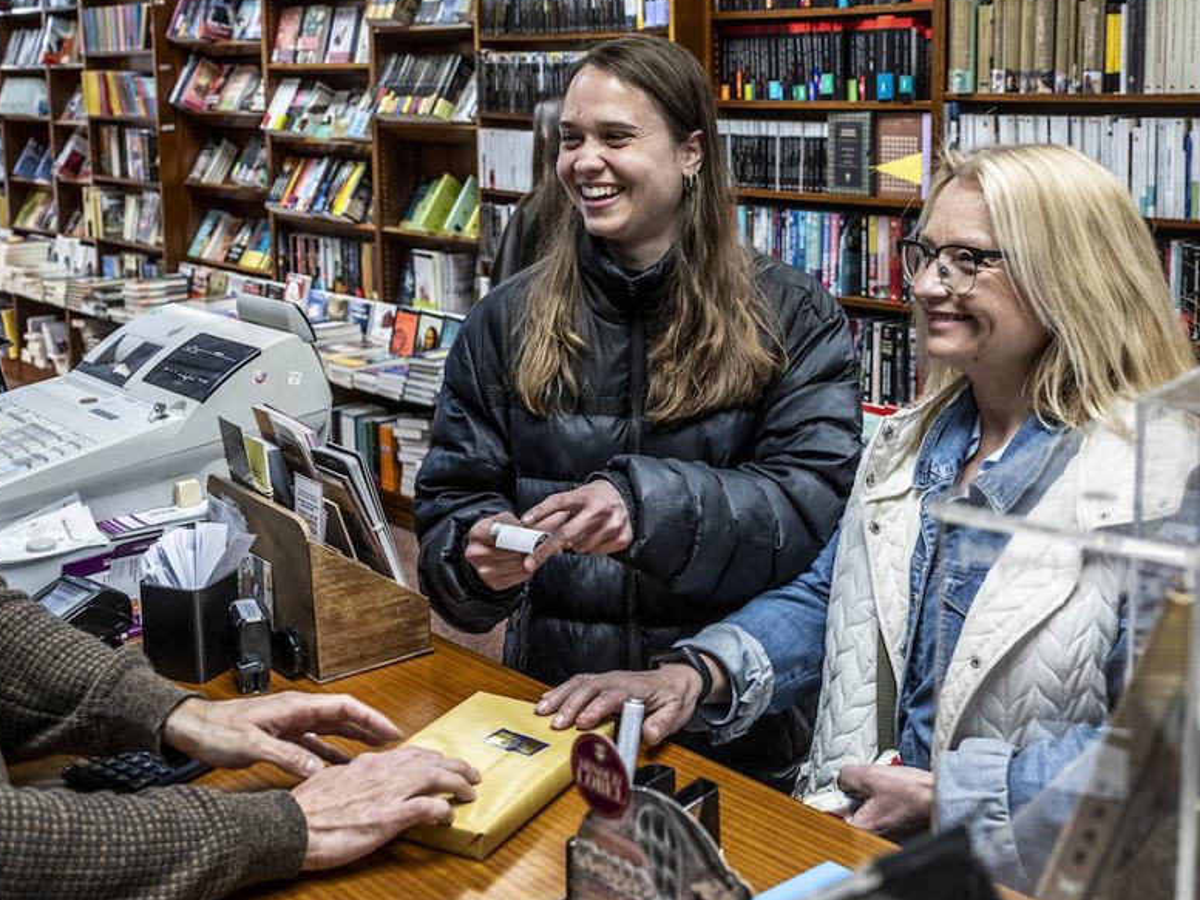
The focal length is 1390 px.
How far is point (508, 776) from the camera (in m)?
1.464
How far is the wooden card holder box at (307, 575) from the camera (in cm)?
182.4
